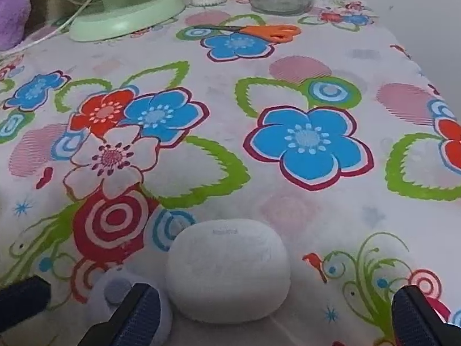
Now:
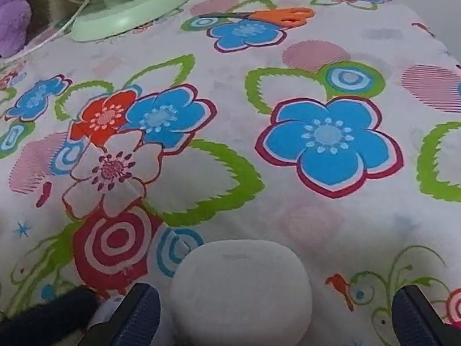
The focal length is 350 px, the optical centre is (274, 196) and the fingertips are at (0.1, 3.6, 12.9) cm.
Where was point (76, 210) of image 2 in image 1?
[76, 191]
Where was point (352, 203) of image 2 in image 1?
[327, 196]
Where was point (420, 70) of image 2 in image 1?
[394, 87]
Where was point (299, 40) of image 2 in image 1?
[285, 55]
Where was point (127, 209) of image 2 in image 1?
[125, 192]
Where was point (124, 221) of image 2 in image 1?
[122, 202]
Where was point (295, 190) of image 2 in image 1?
[277, 183]
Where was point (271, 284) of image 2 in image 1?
[256, 258]
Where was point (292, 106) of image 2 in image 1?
[277, 112]
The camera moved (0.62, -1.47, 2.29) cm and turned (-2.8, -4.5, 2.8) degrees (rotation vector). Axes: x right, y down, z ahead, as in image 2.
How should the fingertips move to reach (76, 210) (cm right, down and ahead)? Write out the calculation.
Same point in image 1: (76, 191)
Lens distortion: significant, but it mostly cancels in the depth
With the camera's turn undone = (76, 191) rotated by (2.8, 4.5, -2.8) degrees = (110, 183)
Parallax in x = 110 − 76 = 34 px
Pixels from centre = 110 − 274 = -164 px
Depth = (focal length × move right − pixels from centre × move ahead) / parallax = (350 × 0.62 − (-164) × 2.29) / 34 = (217 − (-375.56)) / 34 = 592.56 / 34 = 17.4 cm
Right of the camera ≈ -11.2 cm
Down from the camera ≈ 0.8 cm
Offset = (right, down, depth) − fingertips = (-11.2, 0.8, 17.4) − (0.1, 3.6, 12.9) = (-11.3, -2.8, 4.5) cm
Would the fingertips close on that exact spot? no
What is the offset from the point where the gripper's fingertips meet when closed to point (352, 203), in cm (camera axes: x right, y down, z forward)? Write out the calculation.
Same point in image 1: (327, 196)
Lens distortion: small
With the camera's turn undone = (327, 196) rotated by (2.8, 4.5, -2.8) degrees = (355, 175)
Parallax in y = 175 − 203 = -28 px
Pixels from centre = 175 − 196 = -21 px
Depth = (focal length × move down − pixels from centre × move ahead) / parallax = (350 × (-1.47) − (-21) × 2.29) / (-28) = (-514.5 − (-48.09)) / (-28) = -466.41 / (-28) = 16.7 cm
Right of the camera = (x − centre x) × depth / focal length = (352 − 274) × 16.7 / 350 = 3.7 cm
Down from the camera = (y − centre y) × depth / focal length = (203 − 196) × 16.7 / 350 = 0.3 cm
Offset = (right, down, depth) − fingertips = (3.7, 0.3, 16.7) − (0.1, 3.6, 12.9) = (3.6, -3.3, 3.8) cm
Would the fingertips close on that exact spot? no
